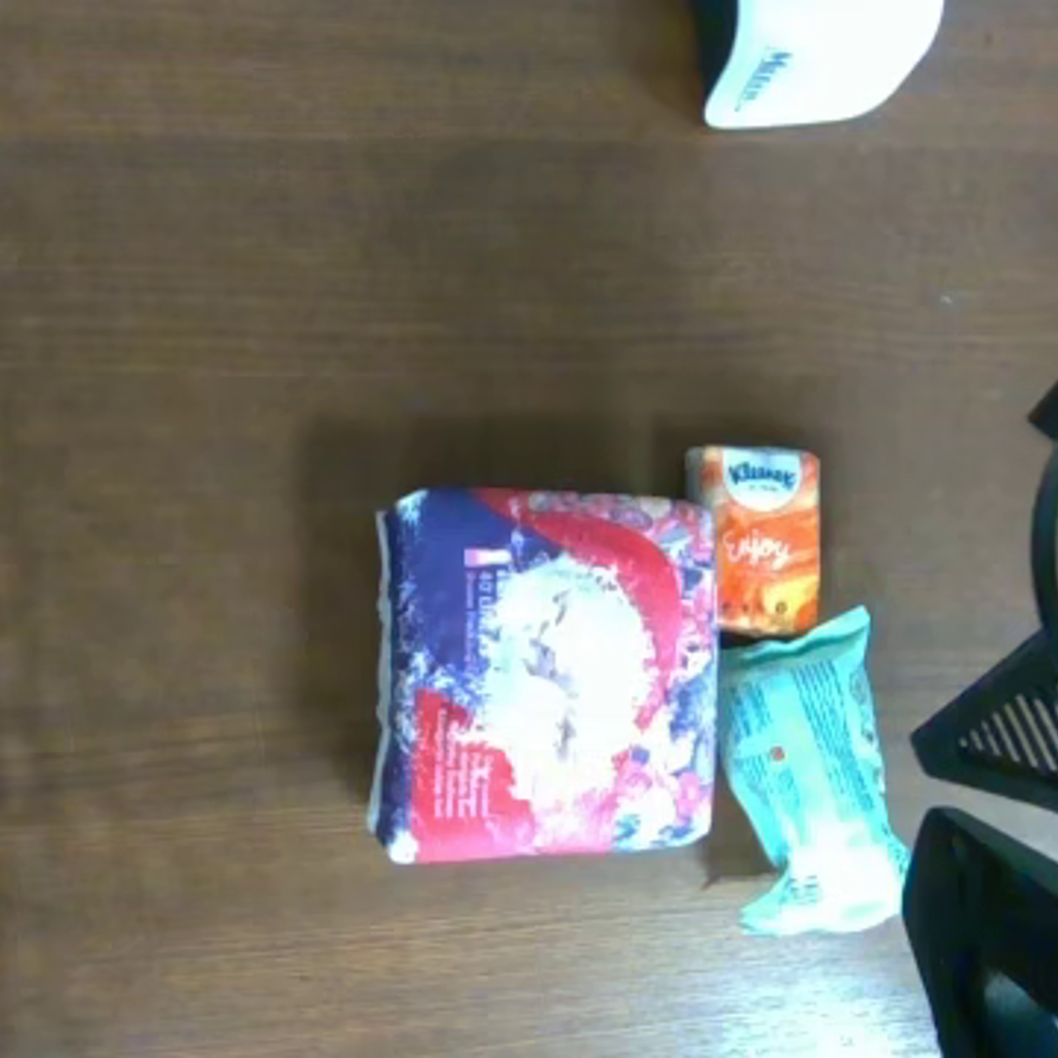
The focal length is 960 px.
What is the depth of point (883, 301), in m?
0.44
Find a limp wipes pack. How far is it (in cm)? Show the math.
Position in the image: (803, 759)
Edges: (794, 641), (830, 929)
Size in pixels = sqrt((830 - 794)**2 + (929 - 641)**2) = 290 px
True size ~ 11.4 cm
Distance = focal length * true size / size in pixels = 960 * 11.4 / 290 = 37.7 cm
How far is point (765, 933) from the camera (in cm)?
40.7
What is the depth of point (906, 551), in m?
0.43
